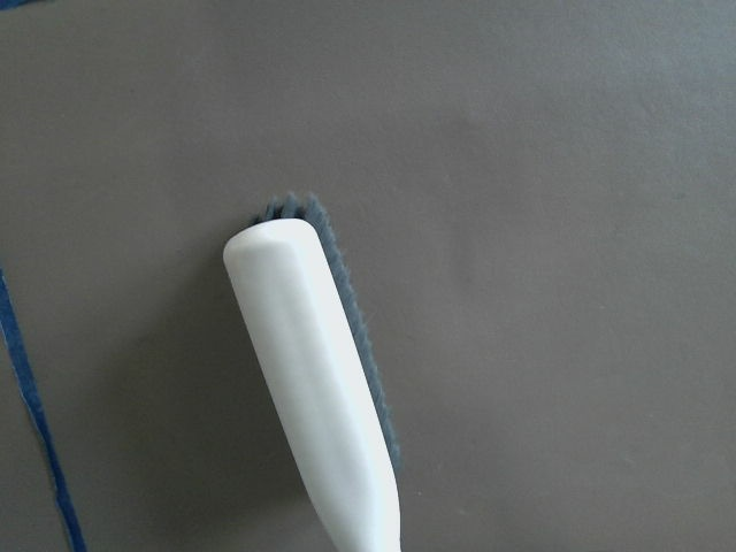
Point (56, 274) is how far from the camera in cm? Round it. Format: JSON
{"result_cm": 28}
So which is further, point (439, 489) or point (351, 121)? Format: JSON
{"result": "point (439, 489)"}
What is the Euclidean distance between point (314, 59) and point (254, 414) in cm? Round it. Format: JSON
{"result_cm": 18}
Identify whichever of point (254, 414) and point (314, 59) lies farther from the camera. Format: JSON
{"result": "point (254, 414)"}
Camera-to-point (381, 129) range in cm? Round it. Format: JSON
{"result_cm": 25}
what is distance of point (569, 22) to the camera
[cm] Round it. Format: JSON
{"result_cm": 24}
